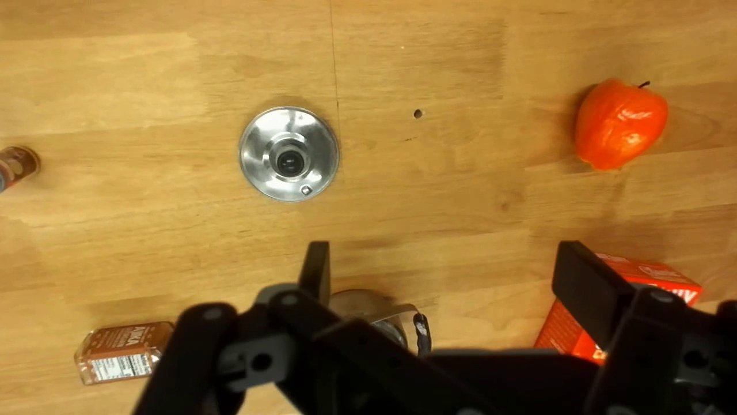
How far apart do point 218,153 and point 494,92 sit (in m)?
0.275

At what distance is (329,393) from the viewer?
0.314 ft

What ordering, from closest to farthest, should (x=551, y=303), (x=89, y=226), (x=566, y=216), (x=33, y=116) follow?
(x=33, y=116), (x=89, y=226), (x=566, y=216), (x=551, y=303)

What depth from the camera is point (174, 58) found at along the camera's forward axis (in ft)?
1.195

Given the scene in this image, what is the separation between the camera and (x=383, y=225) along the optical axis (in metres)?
0.459

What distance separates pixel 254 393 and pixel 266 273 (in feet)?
0.573

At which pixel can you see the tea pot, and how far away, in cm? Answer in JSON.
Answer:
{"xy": [354, 301], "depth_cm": 46.2}

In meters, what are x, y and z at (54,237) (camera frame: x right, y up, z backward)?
(-0.305, -0.026, -0.409)

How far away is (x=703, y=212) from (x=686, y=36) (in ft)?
0.723

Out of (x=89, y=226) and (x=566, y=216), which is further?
(x=566, y=216)

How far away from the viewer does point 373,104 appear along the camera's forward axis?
405 mm

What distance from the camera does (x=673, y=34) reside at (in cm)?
42.5

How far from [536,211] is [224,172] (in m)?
0.340

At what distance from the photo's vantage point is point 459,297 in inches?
20.21

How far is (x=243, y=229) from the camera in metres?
0.436

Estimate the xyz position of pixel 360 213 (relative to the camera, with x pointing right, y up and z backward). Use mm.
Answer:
(-10, -4, -448)

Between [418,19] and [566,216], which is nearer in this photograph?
[418,19]

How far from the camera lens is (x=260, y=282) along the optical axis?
46.3cm
